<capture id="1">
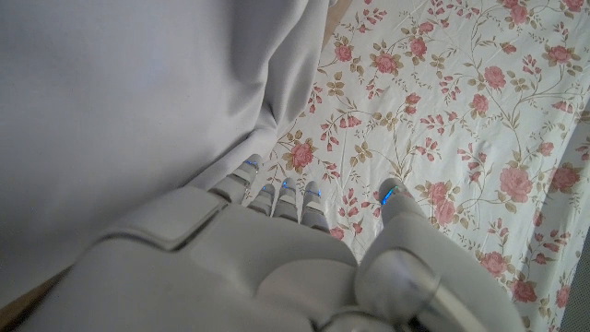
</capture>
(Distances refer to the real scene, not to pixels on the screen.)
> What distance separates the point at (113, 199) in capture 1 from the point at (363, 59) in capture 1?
roughly 0.602 metres
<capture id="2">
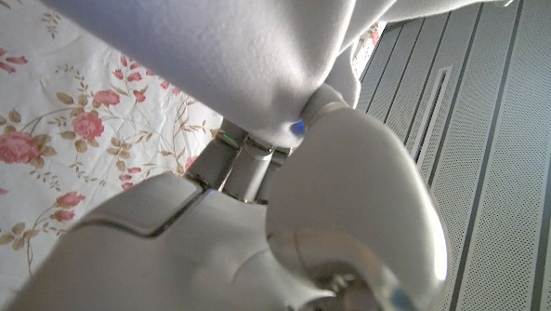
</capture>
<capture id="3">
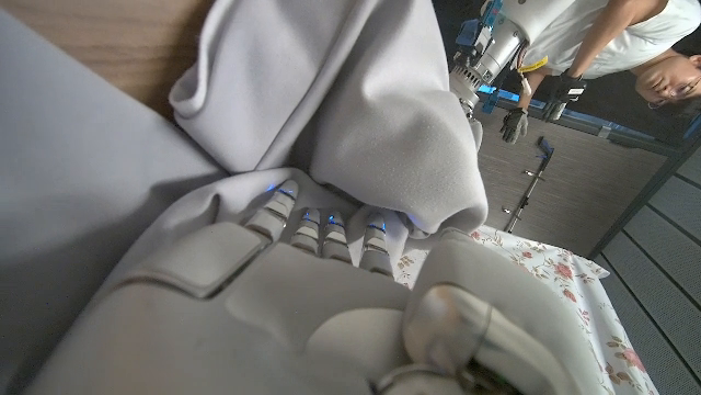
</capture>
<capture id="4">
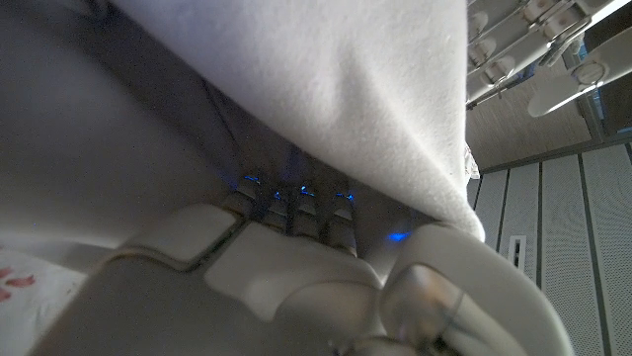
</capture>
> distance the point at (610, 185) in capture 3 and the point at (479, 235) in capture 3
roughly 1.368 metres
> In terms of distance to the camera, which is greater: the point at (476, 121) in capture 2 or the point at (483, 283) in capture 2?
the point at (476, 121) in capture 2
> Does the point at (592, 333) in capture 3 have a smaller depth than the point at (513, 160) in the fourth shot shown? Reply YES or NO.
YES
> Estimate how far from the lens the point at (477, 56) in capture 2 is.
roughly 1.326 metres
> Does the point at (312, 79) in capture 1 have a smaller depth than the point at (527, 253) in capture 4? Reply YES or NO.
YES
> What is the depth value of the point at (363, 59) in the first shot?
roughly 0.563 metres
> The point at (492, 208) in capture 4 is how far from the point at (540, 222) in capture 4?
roughly 0.297 metres
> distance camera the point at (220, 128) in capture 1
roughly 0.228 metres
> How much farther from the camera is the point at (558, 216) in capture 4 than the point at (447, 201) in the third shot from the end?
0.369 metres
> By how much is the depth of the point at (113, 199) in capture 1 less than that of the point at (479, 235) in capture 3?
0.806 metres
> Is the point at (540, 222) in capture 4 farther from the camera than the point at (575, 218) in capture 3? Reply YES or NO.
NO
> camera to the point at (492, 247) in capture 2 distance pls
roughly 0.837 metres
